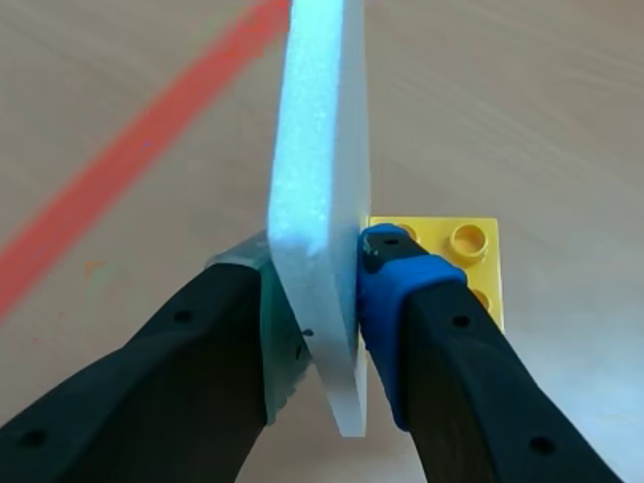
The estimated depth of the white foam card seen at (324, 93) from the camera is 0.081 m.
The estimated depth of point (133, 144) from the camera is 0.264 m.
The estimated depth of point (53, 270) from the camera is 0.238 m.
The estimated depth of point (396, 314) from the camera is 0.098 m.
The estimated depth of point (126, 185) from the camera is 0.254 m.
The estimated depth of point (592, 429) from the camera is 0.196 m.
